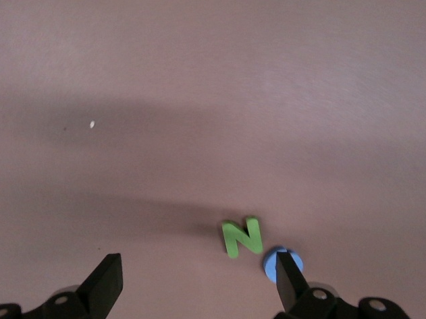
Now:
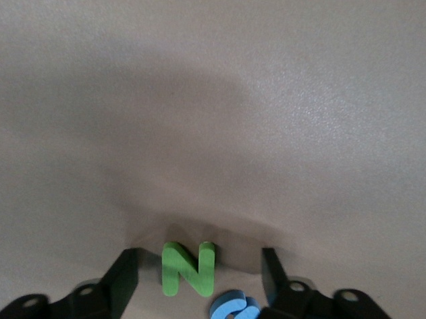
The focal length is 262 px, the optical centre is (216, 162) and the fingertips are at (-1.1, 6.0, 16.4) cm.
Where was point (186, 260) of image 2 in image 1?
[240, 230]
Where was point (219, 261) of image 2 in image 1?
[263, 227]
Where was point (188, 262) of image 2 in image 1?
[241, 231]
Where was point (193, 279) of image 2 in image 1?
[247, 242]
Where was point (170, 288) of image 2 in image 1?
[232, 251]
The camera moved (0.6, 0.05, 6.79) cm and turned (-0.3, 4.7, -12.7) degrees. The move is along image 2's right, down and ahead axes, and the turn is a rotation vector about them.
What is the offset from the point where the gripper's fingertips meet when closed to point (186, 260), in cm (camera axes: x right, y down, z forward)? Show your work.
Same point in image 1: (240, 230)
Lens distortion: small
Without the rotation = (240, 230) rotated by (0.3, -4.7, 12.7) degrees = (203, 230)
Shift in y = 230 - 260 = -30 px
Pixels from centre = 230 - 162 = 68 px
Depth = (focal length * move down - pixels from centre * move ahead) / shift = (262 * 0.05 - 68 * 6.79) / (-30) = (13.1 - 461.72) / (-30) = -448.62 / (-30) = 15.0 cm
Right of the camera = (x - centre x) * depth / focal length = (186 - 216) * 15.0 / 262 = -1.7 cm
Down from the camera = (y - centre y) * depth / focal length = (260 - 162) * 15.0 / 262 = 5.6 cm
From the fingertips = (right, down, depth) - fingertips = (-1.7, 5.6, 15.0) - (-1.1, 6.0, 16.4) = (-0.6, -0.4, -1.4) cm
Would closing now pinch that exact spot? yes
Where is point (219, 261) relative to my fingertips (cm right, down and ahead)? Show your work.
Same point in image 1: (263, 227)
Lens distortion: small
Without the rotation = (263, 227) rotated by (0.3, -4.7, 12.7) degrees = (226, 231)
Shift in y = 231 - 261 = -30 px
Pixels from centre = 231 - 162 = 69 px
Depth = (focal length * move down - pixels from centre * move ahead) / shift = (262 * 0.05 - 69 * 6.79) / (-30) = (13.1 - 468.51) / (-30) = -455.41 / (-30) = 15.2 cm
Right of the camera = (x - centre x) * depth / focal length = (219 - 216) * 15.2 / 262 = 0.2 cm
Down from the camera = (y - centre y) * depth / focal length = (261 - 162) * 15.2 / 262 = 5.7 cm
From the fingertips = (right, down, depth) - fingertips = (0.2, 5.7, 15.2) - (-1.1, 6.0, 16.4) = (1.3, -0.3, -1.2) cm
Would closing now pinch that exact spot? yes
